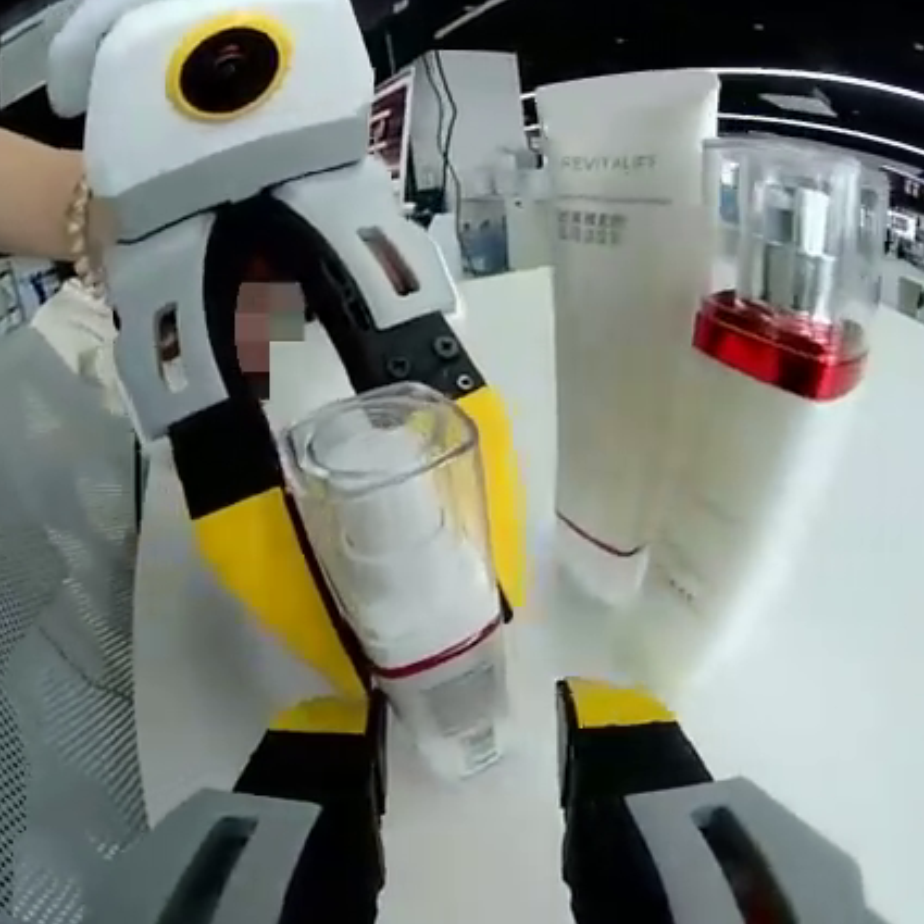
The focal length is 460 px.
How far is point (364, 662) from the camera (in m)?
0.09
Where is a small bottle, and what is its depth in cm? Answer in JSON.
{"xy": [383, 472], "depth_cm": 6.6}
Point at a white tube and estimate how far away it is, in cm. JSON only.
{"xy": [625, 135], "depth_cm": 8.9}
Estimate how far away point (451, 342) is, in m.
0.10
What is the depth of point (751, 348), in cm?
7.7
